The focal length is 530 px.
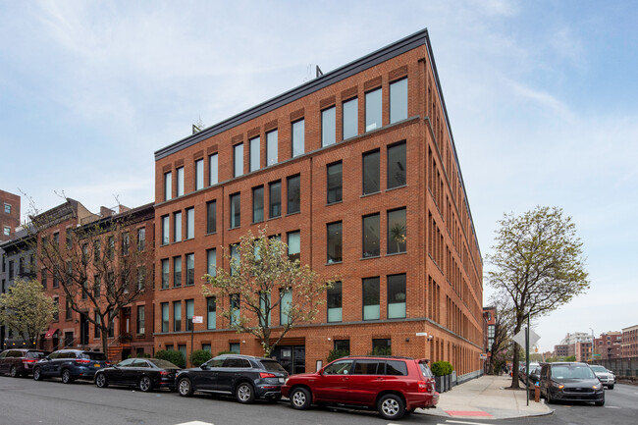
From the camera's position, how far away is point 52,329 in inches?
1983

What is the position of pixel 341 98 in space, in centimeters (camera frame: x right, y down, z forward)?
(123, -635, 2978)

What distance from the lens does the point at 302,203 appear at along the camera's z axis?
30672mm

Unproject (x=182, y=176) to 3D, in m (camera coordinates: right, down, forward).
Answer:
(-10.24, -2.72, 39.94)

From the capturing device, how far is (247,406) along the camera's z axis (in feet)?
56.6

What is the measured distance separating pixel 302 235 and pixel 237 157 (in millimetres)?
8714

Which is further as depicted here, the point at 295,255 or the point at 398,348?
the point at 295,255

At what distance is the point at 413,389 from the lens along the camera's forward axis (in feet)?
49.4

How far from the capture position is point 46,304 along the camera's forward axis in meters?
45.5

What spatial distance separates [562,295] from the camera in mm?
33375

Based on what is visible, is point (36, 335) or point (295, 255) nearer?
point (295, 255)

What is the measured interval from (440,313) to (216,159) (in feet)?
59.8

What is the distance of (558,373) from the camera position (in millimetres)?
22844

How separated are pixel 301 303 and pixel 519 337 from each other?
12451 millimetres

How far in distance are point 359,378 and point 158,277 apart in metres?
27.2

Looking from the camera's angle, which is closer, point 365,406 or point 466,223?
point 365,406

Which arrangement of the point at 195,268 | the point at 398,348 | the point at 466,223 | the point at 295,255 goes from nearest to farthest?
1. the point at 398,348
2. the point at 295,255
3. the point at 195,268
4. the point at 466,223

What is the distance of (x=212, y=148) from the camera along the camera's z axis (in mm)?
37281

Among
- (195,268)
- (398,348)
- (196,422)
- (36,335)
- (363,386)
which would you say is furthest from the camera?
(36,335)

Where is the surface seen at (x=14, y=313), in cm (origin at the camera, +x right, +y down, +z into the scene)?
(-2646, 878, 4638)

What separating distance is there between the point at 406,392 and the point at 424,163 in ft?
45.4

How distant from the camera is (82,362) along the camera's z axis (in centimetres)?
2662

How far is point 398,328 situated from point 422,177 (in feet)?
24.3
